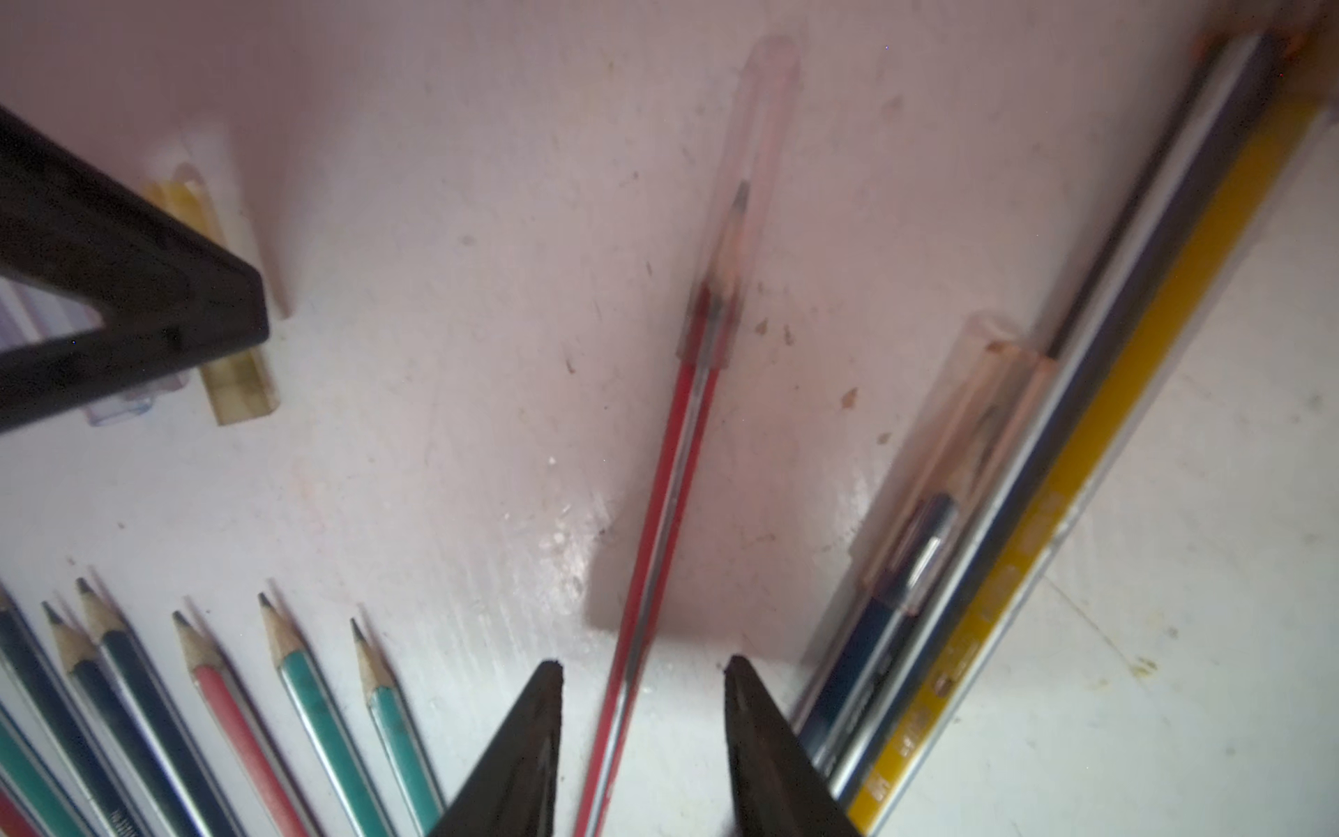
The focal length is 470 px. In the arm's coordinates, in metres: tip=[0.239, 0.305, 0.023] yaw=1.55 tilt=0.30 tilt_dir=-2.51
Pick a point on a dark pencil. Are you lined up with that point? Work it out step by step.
Dark pencil: pixel (862, 653)
Where the gripper would land: (661, 639)
Offset right in the image ~ 0.042 m
Offset up in the image ~ 0.006 m, after correcting for the viewing angle (in raw pixels, the point is below the landing spot)
Image right, in the arm's axes = (cos(yaw), sin(yaw)) = (cos(1.55), sin(1.55)) = (0.021, 1.000)
Image up, in the arm's axes = (-sin(yaw), cos(yaw)) = (-1.000, 0.021)
Move = offset right * image right + offset up * image up = 0.042 * (0.021, 1.000) + 0.006 * (-1.000, 0.021) = (-0.005, 0.042) m
New position = tip + move = (0.239, 0.305) + (-0.005, 0.042) = (0.234, 0.347) m
Length of the move = sqrt((-0.005)**2 + 0.042**2) = 0.042 m
Lined up (within 0.02 m)? 0.042 >= 0.02, so no
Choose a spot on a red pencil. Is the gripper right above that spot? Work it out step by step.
Red pencil: pixel (656, 522)
Where the gripper would land: (661, 639)
Offset right in the image ~ -0.001 m
Offset up in the image ~ 0.028 m
Image right, in the arm's axes = (cos(yaw), sin(yaw)) = (cos(1.55), sin(1.55)) = (0.021, 1.000)
Image up, in the arm's axes = (-sin(yaw), cos(yaw)) = (-1.000, 0.021)
Move = offset right * image right + offset up * image up = -0.001 * (0.021, 1.000) + 0.028 * (-1.000, 0.021) = (-0.028, 0.000) m
New position = tip + move = (0.239, 0.305) + (-0.028, 0.000) = (0.211, 0.305) m
Length of the move = sqrt((-0.028)**2 + 0.000**2) = 0.028 m
Lined up (within 0.02 m)? 0.028 >= 0.02, so no
